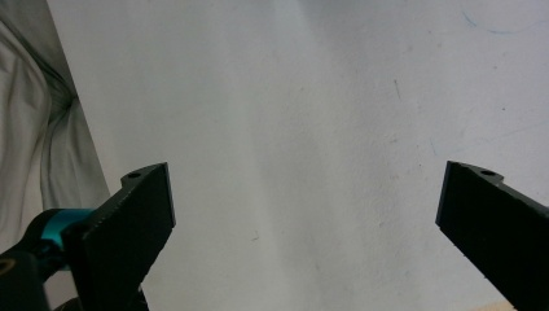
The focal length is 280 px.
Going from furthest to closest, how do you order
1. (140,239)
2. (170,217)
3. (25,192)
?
(25,192), (170,217), (140,239)

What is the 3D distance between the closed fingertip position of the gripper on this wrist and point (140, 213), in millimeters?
58

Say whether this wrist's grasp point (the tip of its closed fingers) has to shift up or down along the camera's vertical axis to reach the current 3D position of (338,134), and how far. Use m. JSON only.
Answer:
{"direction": "up", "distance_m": 0.023}

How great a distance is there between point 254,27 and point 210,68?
0.046 metres

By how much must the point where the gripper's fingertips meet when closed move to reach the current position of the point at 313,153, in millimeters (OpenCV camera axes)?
(22, -8, 104)

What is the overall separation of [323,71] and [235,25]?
0.076 metres

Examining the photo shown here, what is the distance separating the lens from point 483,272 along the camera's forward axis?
77 mm

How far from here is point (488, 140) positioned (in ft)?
0.697

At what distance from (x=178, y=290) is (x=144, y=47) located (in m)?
0.193

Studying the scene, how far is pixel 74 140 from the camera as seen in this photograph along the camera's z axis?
0.335 m

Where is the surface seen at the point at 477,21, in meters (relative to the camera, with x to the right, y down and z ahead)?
(0.153, -0.101, 0.210)

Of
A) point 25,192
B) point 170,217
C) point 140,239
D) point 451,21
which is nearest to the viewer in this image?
point 140,239

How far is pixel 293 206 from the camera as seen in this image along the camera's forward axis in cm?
21.7

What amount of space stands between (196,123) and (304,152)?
0.087 m

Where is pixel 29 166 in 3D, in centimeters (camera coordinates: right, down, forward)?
(-28.0, 1.3, 31.9)

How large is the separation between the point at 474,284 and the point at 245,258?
0.178 m

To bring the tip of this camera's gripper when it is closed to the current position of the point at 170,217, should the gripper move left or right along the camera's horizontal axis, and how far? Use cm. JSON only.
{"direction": "left", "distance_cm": 4.5}

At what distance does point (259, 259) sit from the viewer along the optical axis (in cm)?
21.9

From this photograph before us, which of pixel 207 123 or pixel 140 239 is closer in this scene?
pixel 140 239

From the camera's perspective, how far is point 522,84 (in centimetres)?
21.1

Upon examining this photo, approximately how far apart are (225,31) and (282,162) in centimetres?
11.0

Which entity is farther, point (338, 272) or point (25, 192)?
point (25, 192)

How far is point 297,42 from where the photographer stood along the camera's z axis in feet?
0.702

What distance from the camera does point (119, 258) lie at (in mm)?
68

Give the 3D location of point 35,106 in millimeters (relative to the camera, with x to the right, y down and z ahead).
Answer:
(-276, -56, 323)

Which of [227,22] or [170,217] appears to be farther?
[227,22]

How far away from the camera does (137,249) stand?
76 mm
